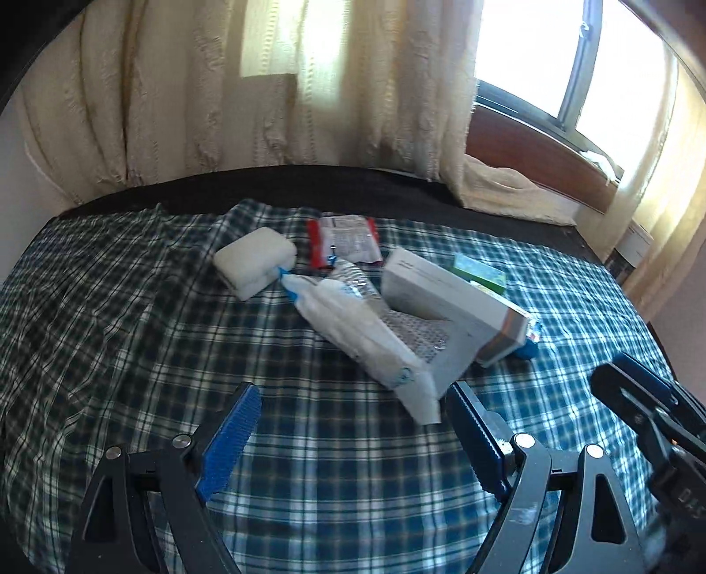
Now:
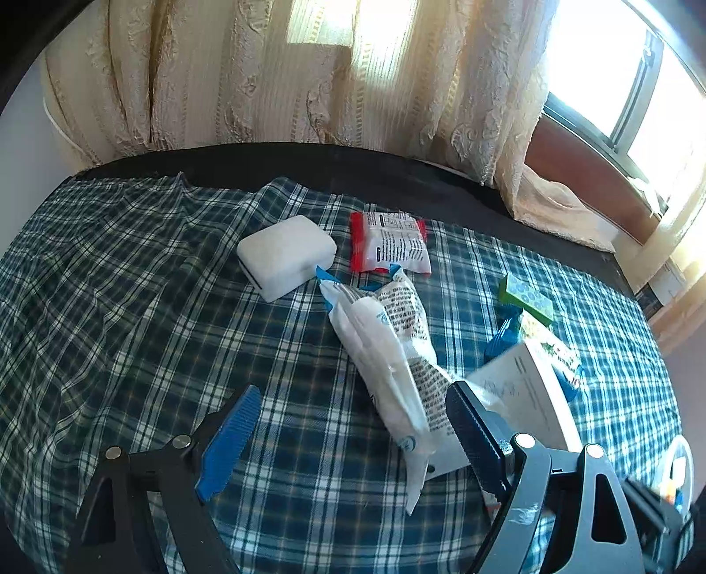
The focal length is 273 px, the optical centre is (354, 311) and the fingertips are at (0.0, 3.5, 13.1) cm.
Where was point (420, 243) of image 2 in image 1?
[369, 237]
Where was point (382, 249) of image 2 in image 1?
[336, 246]
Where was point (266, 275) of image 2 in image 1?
[240, 279]
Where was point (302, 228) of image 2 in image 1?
[268, 237]
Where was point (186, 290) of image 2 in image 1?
[174, 297]
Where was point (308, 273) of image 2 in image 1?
[275, 274]
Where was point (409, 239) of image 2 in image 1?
[359, 235]
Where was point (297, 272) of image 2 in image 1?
[265, 274]
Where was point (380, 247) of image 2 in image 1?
[334, 245]
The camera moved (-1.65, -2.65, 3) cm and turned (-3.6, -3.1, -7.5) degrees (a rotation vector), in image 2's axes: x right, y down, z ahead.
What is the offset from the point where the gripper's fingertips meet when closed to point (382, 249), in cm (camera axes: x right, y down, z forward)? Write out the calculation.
Same point in image 1: (336, 246)
Lens distortion: small
Corrected for the turn = (336, 246) rotated by (3.6, 3.1, 7.5) degrees = (360, 227)
Parallax in x = 360 - 382 = -22 px
Pixels from centre = 360 - 354 = 6 px
Depth = (focal length × move right - pixels from centre × move ahead) / parallax = (273 × (-1.65) - 6 × 3) / (-22) = (-450.45 - 18) / (-22) = -468.45 / (-22) = 21.3 cm
Right of the camera = (x - centre x) × depth / focal length = (382 - 354) × 21.3 / 273 = 2.2 cm
Down from the camera = (y - centre y) × depth / focal length = (249 - 311) × 21.3 / 273 = -4.8 cm
From the fingertips = (right, down, depth) - fingertips = (2.2, -4.8, 21.3) - (0.0, 3.5, 13.1) = (2.2, -8.3, 8.2) cm
If I closed now, would that point be between the fingertips? no
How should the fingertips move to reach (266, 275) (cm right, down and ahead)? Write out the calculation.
Same point in image 1: (240, 279)
Lens distortion: too large to triangulate
Estimated depth ≈ 16.7 cm
Right of the camera ≈ -5.7 cm
Down from the camera ≈ -2.3 cm
From the fingertips = (right, down, depth) - fingertips = (-5.7, -2.3, 16.7) - (0.0, 3.5, 13.1) = (-5.7, -5.8, 3.6) cm
If I closed now, would that point be between the fingertips? no
